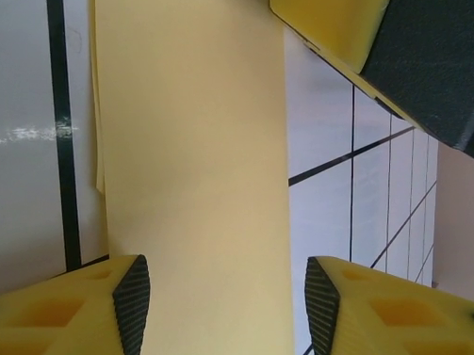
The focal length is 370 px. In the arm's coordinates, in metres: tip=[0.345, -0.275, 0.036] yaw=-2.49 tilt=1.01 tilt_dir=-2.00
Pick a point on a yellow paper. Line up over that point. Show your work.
Yellow paper: at (188, 33)
Where the gripper would land: (154, 250)
Gap right in the image ≈ 0.013 m
Gap up in the image ≈ 0.065 m
Image right, in the arm's axes = (cos(yaw), sin(yaw)) = (cos(-2.49), sin(-2.49)) = (-0.795, -0.606)
Image up, in the arm's axes = (-sin(yaw), cos(yaw)) = (0.606, -0.795)
Move = gap right × image right + gap up × image up = 0.013 × (-0.795, -0.606) + 0.065 × (0.606, -0.795) = (0.029, -0.060) m
Target = tip + move = (0.345, -0.275) + (0.029, -0.060) = (0.374, -0.335) m
Length of the move = √(0.029² + (-0.060)²) = 0.067 m
Lined up before the move (within 0.02 m)? 0.067 ≥ 0.02, so no
